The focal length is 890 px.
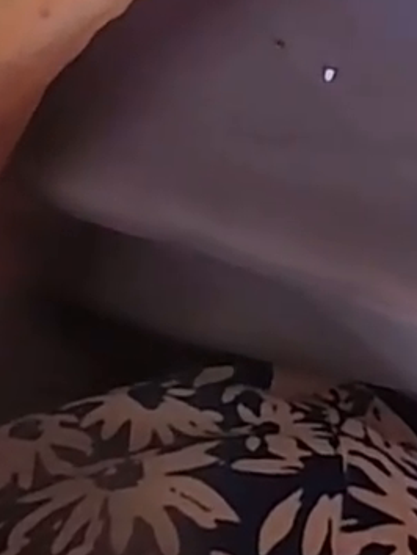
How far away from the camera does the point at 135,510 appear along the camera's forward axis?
30.0 centimetres

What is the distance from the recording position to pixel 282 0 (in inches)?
11.70

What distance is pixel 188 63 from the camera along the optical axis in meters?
0.29

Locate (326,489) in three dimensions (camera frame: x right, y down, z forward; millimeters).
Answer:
(40, 70, 307)

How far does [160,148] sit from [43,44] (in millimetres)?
63

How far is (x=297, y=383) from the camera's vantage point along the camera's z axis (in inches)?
15.46

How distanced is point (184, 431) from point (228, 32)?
0.489 feet

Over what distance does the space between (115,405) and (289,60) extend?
14.5 cm

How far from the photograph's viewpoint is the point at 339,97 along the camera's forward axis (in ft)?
0.97

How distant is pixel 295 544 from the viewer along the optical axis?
0.957ft

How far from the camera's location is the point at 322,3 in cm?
29.7

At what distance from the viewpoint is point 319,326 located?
0.35m

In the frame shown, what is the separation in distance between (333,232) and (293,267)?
0.02 metres

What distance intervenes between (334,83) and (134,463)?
148 mm

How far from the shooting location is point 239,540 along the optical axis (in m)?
0.29

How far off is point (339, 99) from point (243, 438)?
125 millimetres

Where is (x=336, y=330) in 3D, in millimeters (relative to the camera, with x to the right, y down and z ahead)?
(49, 20, 346)

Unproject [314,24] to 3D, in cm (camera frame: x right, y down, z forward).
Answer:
(3.6, -8.7, 29.7)
